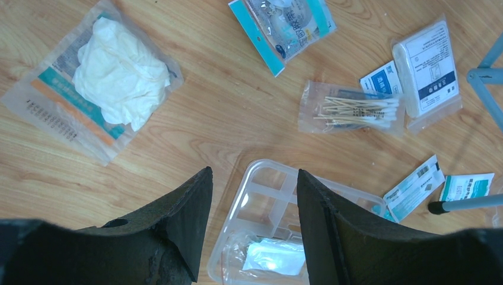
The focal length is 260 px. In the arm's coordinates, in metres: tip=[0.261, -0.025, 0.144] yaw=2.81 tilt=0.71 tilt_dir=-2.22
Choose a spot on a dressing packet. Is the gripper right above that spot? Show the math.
Dressing packet: at (283, 24)
Going straight down, the gripper lands at: (220, 134)
Error right in the image ≈ 0.062 m
Error up in the image ≈ 0.112 m
Image right, in the arm's axes = (cos(yaw), sin(yaw)) = (cos(2.81), sin(2.81)) = (-0.946, 0.326)
Image up, in the arm's axes = (-sin(yaw), cos(yaw)) = (-0.326, -0.946)
Move = error right × image right + error up × image up = 0.062 × (-0.946, 0.326) + 0.112 × (-0.326, -0.946) = (-0.095, -0.086) m
Goal = tip + move = (0.261, -0.025) + (-0.095, -0.086) = (0.166, -0.111) m
Length of the move = √((-0.095)² + (-0.086)²) = 0.128 m
Lined up (within 0.02 m)? 0.128 ≥ 0.02, so no
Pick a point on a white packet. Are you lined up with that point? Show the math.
White packet: at (423, 56)
Going straight down, the gripper lands at: (220, 134)
Error right in the image ≈ 0.236 m
Error up in the image ≈ 0.090 m
Image right, in the arm's axes = (cos(yaw), sin(yaw)) = (cos(2.81), sin(2.81)) = (-0.946, 0.326)
Image up, in the arm's axes = (-sin(yaw), cos(yaw)) = (-0.326, -0.946)
Move = error right × image right + error up × image up = 0.236 × (-0.946, 0.326) + 0.090 × (-0.326, -0.946) = (-0.253, -0.008) m
Goal = tip + move = (0.261, -0.025) + (-0.253, -0.008) = (0.008, -0.033) m
Length of the move = √((-0.253)² + (-0.008)²) = 0.253 m
Lined up (within 0.02 m)? 0.253 ≥ 0.02, so no
